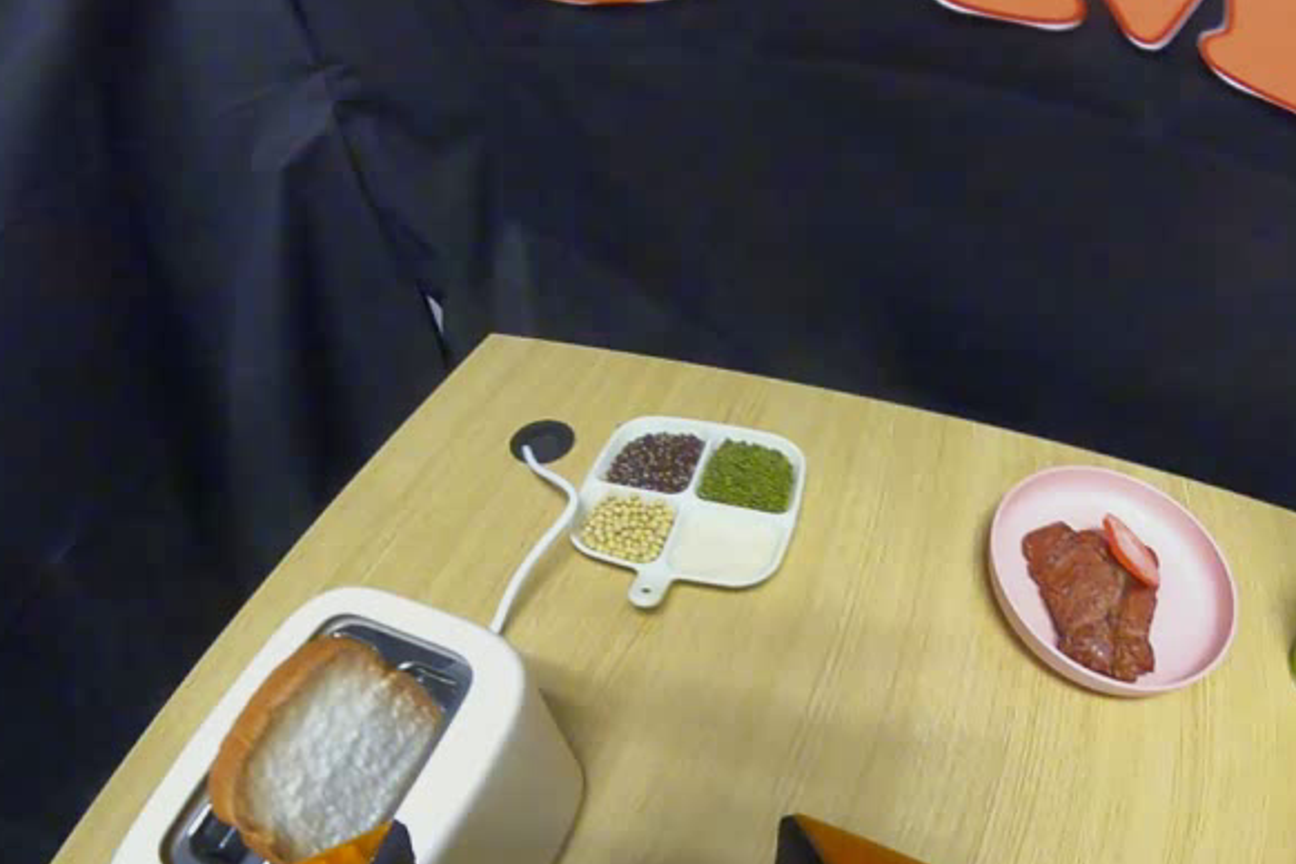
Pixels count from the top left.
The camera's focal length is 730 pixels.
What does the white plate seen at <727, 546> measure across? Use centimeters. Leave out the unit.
15.6

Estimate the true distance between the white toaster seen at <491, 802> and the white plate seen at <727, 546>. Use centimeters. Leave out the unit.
28.9

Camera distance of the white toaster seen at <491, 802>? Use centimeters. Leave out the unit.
25.4

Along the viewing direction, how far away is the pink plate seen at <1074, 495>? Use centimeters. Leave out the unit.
48.0

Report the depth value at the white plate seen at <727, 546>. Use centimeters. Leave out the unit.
49.0

